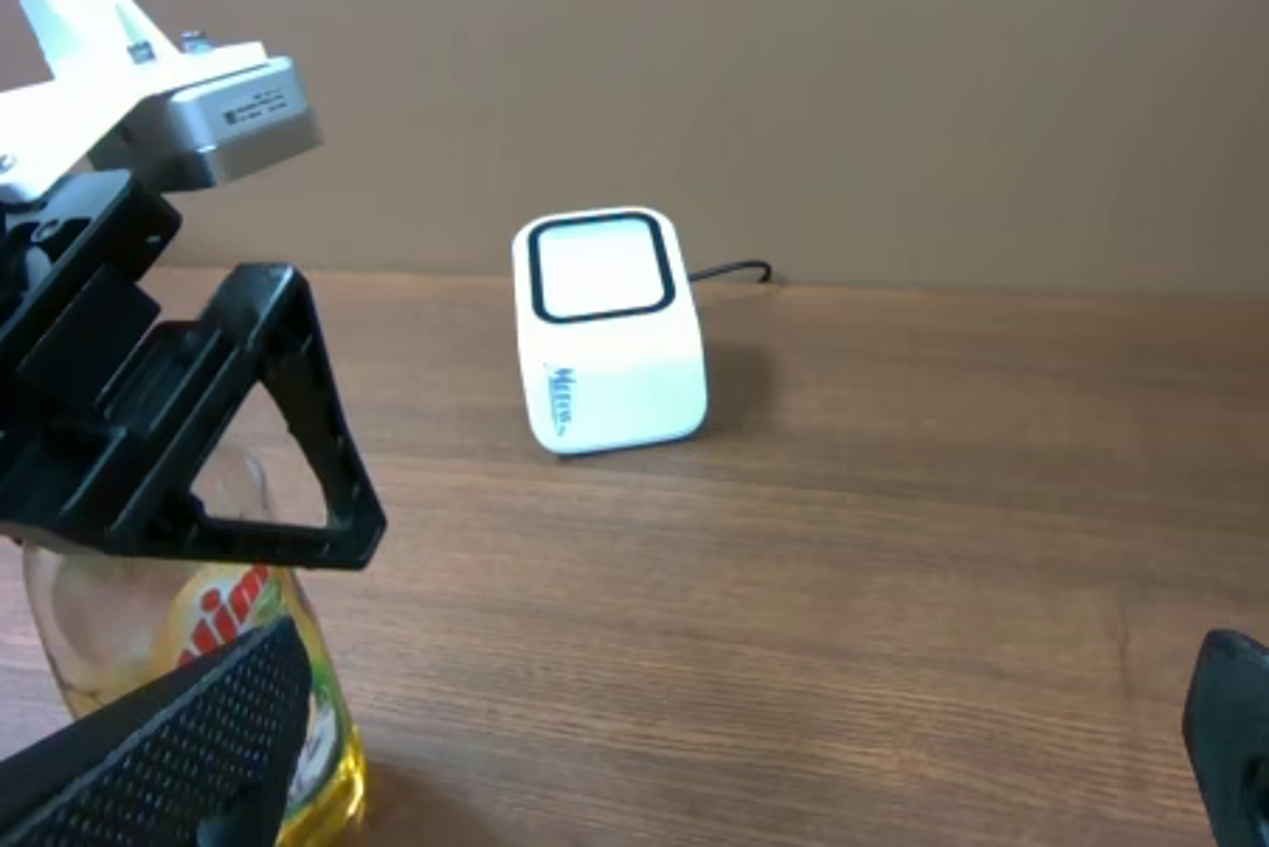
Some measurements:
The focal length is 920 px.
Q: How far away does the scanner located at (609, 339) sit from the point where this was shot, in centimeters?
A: 44.4
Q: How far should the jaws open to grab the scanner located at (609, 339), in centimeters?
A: 8.8
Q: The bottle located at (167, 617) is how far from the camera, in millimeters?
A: 214
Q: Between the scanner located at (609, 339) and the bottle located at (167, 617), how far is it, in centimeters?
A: 25.0
